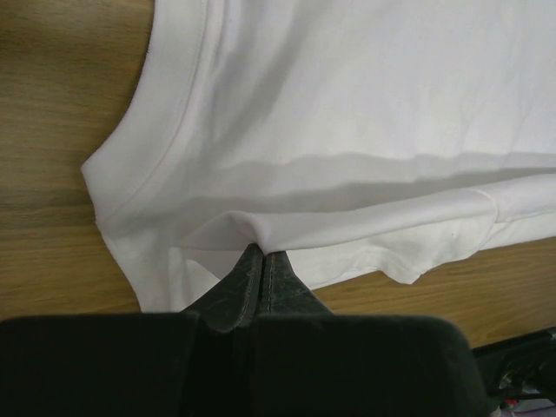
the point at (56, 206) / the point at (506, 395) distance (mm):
597
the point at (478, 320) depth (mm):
367
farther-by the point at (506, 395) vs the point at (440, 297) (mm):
165
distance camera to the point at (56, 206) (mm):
151
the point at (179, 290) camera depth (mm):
188
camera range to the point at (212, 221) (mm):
179
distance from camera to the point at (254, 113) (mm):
169
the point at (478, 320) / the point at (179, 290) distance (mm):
334
